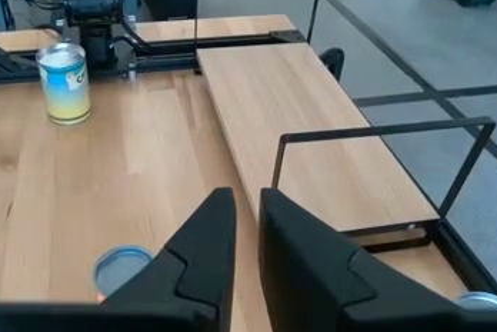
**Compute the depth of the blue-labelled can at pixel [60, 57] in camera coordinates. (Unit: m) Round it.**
about 0.64 m

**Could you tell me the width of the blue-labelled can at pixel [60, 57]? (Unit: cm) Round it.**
about 6 cm

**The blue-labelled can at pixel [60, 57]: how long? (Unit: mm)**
about 118 mm

